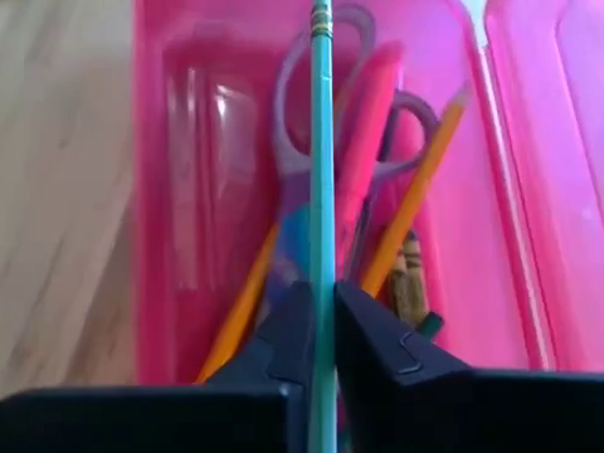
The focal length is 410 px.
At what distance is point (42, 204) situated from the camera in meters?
0.145

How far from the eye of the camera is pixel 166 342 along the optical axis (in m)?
0.146

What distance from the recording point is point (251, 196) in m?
0.170

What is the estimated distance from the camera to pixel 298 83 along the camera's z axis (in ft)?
0.551

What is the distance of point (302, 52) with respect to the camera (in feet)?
0.560

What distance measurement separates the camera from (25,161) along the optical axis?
147 millimetres

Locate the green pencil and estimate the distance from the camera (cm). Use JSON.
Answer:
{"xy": [320, 164], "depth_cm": 11.0}

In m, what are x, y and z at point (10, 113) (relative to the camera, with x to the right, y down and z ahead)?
(-0.112, -0.043, 0.149)

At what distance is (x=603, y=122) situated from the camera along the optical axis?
0.254m

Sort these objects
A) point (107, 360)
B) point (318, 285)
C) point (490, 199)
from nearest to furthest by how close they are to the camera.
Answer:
1. point (318, 285)
2. point (107, 360)
3. point (490, 199)

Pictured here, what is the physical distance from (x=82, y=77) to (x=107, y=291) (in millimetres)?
89

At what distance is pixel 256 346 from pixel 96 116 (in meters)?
0.135

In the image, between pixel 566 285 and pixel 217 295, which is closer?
pixel 217 295

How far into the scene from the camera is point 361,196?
15.1cm

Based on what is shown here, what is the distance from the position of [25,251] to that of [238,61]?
11.9 cm

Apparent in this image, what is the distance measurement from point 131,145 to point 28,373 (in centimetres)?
9.1

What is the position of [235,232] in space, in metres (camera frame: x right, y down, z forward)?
(-0.027, 0.002, 0.164)

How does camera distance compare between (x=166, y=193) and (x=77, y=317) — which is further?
(x=166, y=193)
